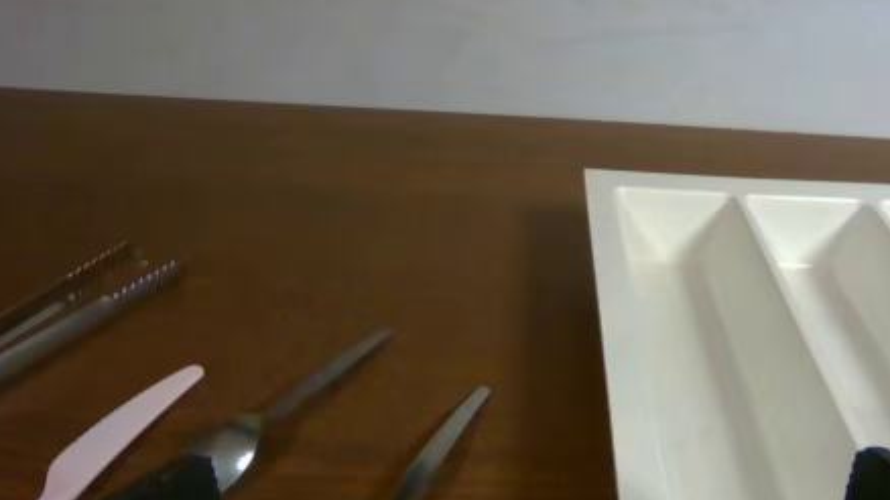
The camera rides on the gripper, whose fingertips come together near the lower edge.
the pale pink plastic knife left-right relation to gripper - left
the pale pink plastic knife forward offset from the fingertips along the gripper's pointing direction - 138mm
